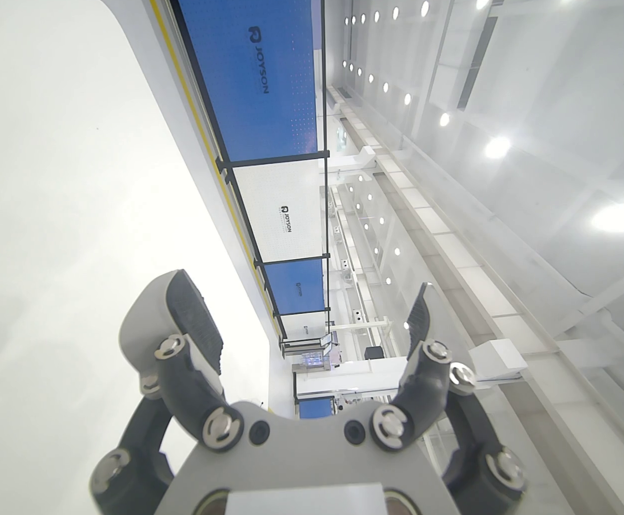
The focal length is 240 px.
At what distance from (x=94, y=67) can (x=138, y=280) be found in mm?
243

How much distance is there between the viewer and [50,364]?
16.7cm

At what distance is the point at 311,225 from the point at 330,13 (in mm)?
9082

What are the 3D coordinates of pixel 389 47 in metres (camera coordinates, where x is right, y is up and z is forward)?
(1.957, 5.357, 6.100)

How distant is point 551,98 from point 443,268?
2969 millimetres

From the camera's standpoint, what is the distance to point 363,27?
23.398 feet

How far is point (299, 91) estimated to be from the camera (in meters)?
1.89

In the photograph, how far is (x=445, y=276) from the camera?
473.7cm

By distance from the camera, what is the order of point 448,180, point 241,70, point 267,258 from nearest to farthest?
point 241,70 → point 267,258 → point 448,180

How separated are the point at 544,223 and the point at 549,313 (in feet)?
4.32

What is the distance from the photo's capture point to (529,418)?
328.8 cm

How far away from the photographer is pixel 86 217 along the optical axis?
22.0cm

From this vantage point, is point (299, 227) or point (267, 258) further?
point (267, 258)

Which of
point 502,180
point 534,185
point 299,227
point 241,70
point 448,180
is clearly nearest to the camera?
point 241,70

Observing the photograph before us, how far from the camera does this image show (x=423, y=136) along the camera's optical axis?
17.454ft

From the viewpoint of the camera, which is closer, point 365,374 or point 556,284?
point 556,284

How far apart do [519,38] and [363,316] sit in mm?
5823

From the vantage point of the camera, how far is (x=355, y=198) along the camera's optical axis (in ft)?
25.50

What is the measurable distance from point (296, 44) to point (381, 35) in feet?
21.81

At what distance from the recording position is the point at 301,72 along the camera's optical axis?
5.945 ft

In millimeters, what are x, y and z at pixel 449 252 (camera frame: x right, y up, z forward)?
(2674, 88, 4442)

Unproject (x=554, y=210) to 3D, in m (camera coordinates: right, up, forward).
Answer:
(3.278, 0.637, 3.087)
